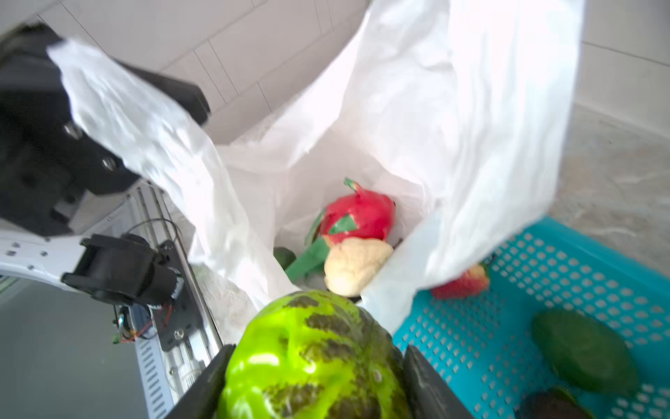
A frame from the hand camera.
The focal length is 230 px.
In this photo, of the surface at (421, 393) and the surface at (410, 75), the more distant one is the surface at (410, 75).
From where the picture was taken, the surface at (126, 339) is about 40.3 cm away.
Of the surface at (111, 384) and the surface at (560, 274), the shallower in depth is the surface at (560, 274).
